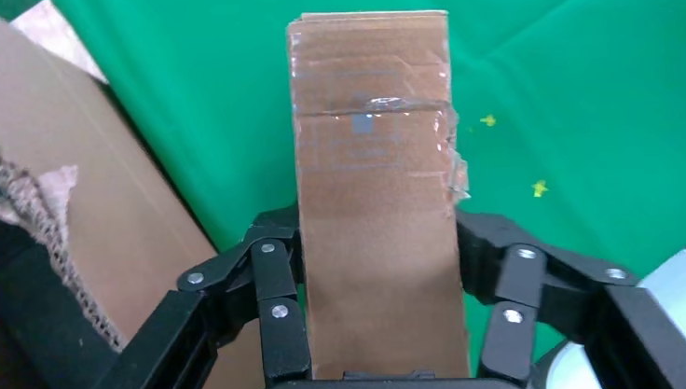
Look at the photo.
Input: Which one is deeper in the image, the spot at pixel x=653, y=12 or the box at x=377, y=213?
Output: the spot at pixel x=653, y=12
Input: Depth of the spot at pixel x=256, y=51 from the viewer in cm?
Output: 36.3 centimetres
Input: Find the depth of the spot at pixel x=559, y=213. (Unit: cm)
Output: 38.5 centimetres
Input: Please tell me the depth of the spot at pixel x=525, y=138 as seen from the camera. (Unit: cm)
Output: 38.3 centimetres
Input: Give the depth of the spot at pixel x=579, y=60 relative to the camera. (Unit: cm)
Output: 38.3 centimetres
